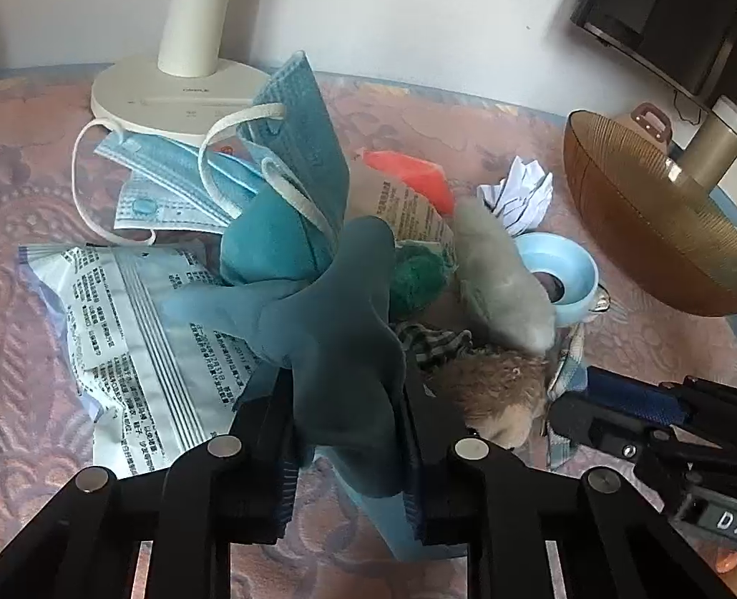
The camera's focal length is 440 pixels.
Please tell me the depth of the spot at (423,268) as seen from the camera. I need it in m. Approx. 0.166 meters
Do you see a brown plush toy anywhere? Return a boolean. True
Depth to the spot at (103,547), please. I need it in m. Approx. 0.054 meters
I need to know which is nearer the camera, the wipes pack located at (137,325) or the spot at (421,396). The spot at (421,396)
